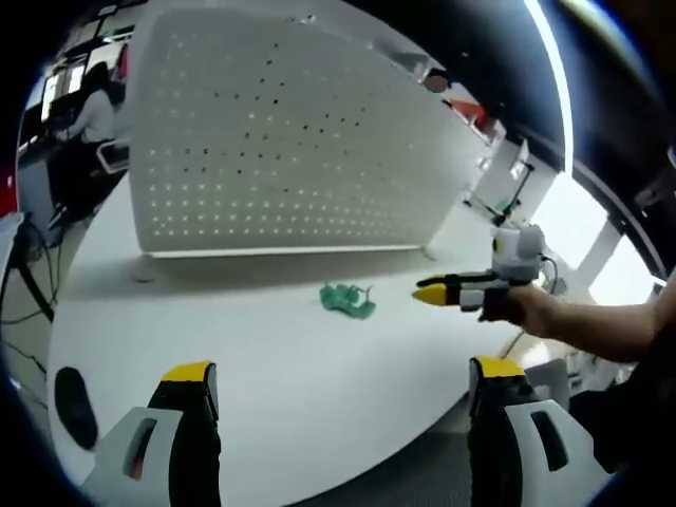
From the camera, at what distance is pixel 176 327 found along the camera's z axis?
0.745ft

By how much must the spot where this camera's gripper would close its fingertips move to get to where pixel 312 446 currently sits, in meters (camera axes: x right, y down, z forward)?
(-0.030, 0.158, 0.059)

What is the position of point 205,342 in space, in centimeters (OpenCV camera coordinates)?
(-17.2, 10.7, 23.3)

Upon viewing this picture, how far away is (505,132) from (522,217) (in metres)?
2.043

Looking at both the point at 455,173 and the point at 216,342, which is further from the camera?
the point at 455,173

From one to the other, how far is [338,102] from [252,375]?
1.228ft

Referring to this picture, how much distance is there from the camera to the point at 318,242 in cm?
44.4

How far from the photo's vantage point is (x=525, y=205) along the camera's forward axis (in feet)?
12.089

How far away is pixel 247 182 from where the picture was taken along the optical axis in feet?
0.953

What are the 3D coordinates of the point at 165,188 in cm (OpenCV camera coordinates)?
(-24.2, -9.6, 22.8)

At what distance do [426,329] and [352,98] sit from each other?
0.414 meters

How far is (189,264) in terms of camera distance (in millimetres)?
310

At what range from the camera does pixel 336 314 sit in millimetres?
353

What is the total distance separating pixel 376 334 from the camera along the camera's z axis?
34.6 centimetres

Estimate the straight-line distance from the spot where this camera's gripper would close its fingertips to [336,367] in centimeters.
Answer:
18.2

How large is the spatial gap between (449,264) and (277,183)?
0.562 metres

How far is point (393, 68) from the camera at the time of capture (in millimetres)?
243

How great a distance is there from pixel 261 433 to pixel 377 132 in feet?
1.463

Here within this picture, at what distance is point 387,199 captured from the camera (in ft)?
1.452

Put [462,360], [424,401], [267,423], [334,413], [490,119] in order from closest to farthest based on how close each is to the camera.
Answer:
[267,423] < [334,413] < [424,401] < [462,360] < [490,119]

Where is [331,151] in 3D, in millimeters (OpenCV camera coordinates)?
(-15, -163, 316)

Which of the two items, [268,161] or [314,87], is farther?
[268,161]

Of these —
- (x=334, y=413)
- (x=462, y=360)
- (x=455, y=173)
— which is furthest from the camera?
(x=455, y=173)

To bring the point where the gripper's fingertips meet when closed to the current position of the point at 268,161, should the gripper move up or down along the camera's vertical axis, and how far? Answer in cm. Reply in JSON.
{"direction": "up", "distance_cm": 18.7}

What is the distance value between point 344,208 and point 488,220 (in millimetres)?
1898

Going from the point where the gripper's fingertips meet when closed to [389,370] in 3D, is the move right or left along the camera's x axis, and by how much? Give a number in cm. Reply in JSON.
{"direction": "right", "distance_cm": 7.4}
